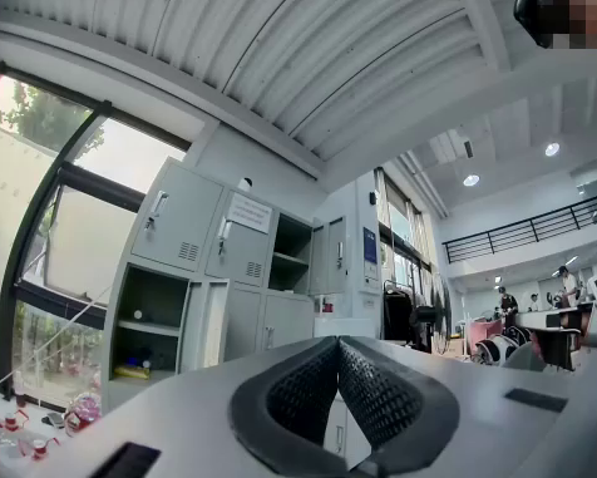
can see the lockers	Yes
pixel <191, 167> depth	2.7 ft
